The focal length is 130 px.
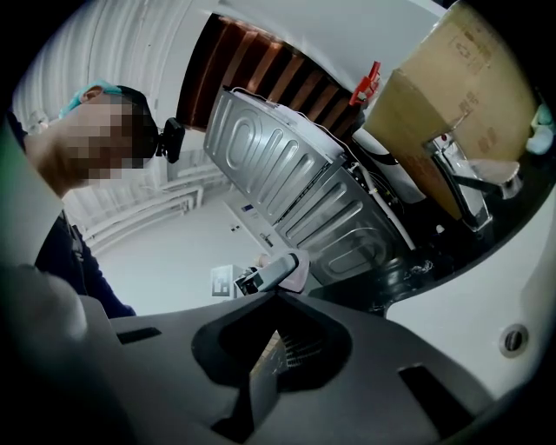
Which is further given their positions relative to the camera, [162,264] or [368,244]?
[162,264]

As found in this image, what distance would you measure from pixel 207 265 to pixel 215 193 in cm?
147.6

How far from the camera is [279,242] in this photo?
260.1 cm

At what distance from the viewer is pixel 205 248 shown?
182.3 cm

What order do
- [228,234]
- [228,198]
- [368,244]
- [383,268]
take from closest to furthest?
[383,268]
[368,244]
[228,234]
[228,198]

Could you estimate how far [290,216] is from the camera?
67.5cm

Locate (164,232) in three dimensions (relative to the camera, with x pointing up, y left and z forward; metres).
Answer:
(-0.128, 1.727, 1.606)

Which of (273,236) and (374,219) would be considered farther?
(273,236)

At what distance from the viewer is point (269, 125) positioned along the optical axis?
1.708 ft

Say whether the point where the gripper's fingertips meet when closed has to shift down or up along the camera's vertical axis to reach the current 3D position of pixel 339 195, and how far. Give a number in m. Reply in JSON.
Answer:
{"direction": "up", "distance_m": 0.167}

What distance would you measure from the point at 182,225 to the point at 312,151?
85.21 inches

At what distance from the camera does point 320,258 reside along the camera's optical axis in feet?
2.219

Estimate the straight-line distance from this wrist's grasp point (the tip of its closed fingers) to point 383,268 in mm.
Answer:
282

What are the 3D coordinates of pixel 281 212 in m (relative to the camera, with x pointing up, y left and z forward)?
(0.061, -0.011, 0.695)

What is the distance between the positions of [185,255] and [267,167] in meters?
1.774

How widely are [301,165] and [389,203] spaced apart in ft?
1.334

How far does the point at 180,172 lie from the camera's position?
139.6 centimetres

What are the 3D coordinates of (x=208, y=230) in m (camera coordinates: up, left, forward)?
(-0.111, 1.165, 1.997)

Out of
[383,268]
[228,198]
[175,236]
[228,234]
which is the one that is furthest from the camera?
[228,198]

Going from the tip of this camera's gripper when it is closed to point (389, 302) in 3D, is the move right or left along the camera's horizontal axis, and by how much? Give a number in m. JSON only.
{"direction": "right", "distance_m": 0.207}

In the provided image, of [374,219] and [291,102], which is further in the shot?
[291,102]

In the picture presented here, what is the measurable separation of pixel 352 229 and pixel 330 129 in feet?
5.755

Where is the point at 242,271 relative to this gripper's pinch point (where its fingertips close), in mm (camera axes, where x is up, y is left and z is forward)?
(-42, 65, 141)

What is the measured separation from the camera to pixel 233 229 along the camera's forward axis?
2262mm

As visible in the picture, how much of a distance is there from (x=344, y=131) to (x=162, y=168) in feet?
8.211

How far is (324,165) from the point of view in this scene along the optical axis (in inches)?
18.92

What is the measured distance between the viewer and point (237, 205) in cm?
261.3
